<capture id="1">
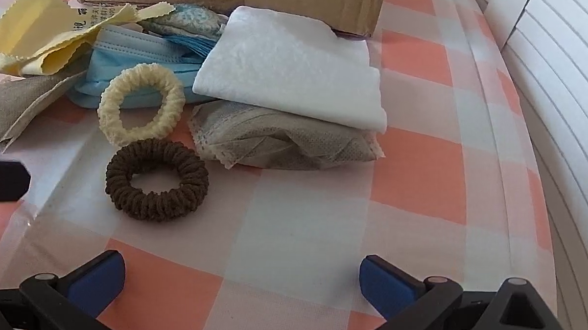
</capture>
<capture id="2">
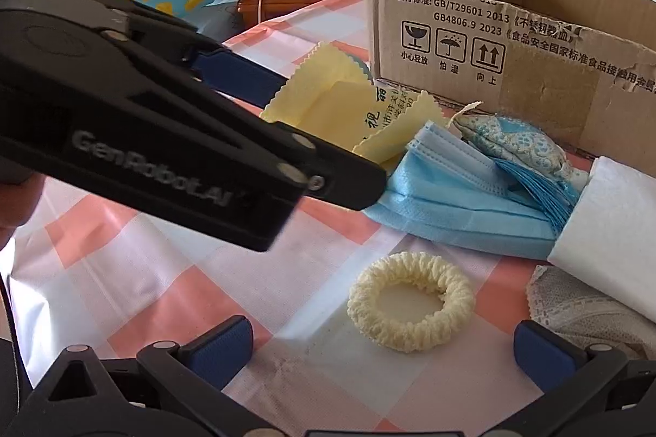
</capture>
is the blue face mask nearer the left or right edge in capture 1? left
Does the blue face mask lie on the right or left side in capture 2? right
